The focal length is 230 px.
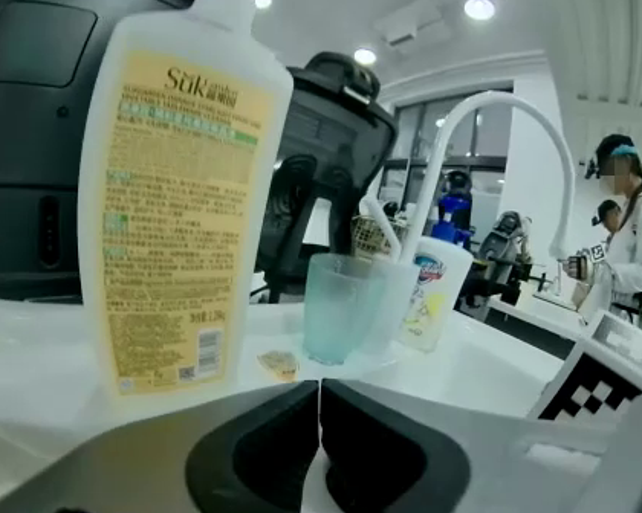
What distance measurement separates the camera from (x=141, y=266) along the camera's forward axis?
0.09 m

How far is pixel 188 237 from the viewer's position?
0.332 ft

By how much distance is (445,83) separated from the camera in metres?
4.28

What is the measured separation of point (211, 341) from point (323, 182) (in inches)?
28.33

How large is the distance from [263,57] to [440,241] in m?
0.26

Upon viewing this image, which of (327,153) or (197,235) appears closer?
(197,235)

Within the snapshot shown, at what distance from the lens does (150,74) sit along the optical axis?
66mm

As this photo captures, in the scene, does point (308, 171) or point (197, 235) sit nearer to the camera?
point (197, 235)

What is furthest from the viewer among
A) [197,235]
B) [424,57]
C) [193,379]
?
[424,57]

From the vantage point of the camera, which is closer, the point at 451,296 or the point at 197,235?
the point at 197,235

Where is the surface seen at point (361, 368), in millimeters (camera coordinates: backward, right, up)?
(-232, 44, -122)

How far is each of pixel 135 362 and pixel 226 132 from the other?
0.427ft

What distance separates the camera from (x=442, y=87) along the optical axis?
14.336 feet

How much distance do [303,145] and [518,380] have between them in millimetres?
791

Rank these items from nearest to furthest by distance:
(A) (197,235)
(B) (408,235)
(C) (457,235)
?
(A) (197,235)
(B) (408,235)
(C) (457,235)

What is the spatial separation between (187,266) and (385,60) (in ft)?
21.87

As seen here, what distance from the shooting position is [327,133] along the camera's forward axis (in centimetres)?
71.3

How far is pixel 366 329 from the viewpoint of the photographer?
23.6 centimetres

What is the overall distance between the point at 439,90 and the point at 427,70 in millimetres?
561

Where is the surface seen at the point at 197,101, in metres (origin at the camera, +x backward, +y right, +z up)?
(-0.082, -0.053, 0.068)

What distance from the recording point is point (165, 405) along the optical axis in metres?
0.12

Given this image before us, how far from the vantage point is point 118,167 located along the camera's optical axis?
7.3 centimetres

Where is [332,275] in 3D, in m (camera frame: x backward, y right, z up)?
(-0.200, 0.010, -0.017)
